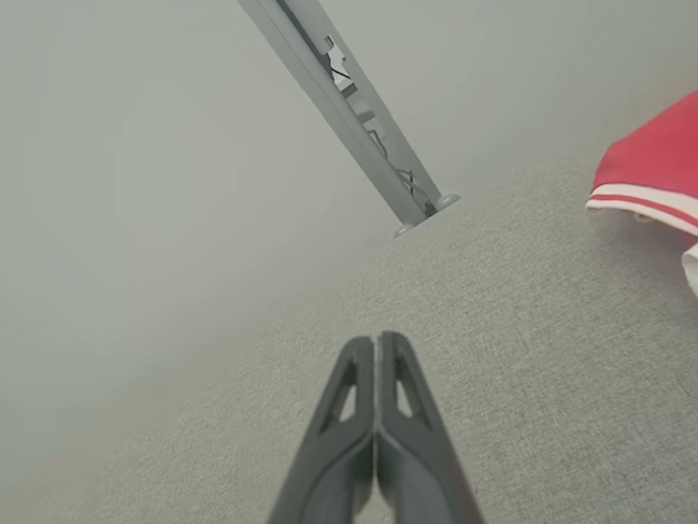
> Not the pixel distance, the real one: how far is the surface at (15, 454) from the surface at (67, 40)? Use millimeters. Answer in JSON.
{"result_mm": 778}
> Who is nearer to the camera, the surface at (258, 118) or the surface at (15, 454)? Answer in JSON.
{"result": "surface at (258, 118)"}
> From this vantage point, how far off is the surface at (577, 408)? Use millimeters. Answer in JSON.
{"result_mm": 223}
> Let me know the depth of the surface at (55, 268). Use millimeters. Answer in JSON.
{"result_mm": 821}
> is the surface at (67, 40) further away than 400 mm from cam
Answer in JSON.
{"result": true}
> What is the depth value of the surface at (489, 214)? Use millimeters. Answer in JSON.
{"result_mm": 404}
> What's the camera's distance to the surface at (438, 362)? Use millimeters. Answer in JSON.
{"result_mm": 300}
